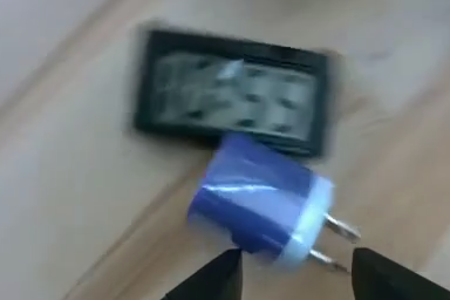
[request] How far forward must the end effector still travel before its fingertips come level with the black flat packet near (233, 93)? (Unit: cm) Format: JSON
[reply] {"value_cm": 2.6}
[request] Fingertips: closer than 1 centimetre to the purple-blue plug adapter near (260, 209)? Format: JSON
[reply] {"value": false}
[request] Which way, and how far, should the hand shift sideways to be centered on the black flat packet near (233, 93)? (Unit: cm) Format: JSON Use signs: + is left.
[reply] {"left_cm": 2.0}
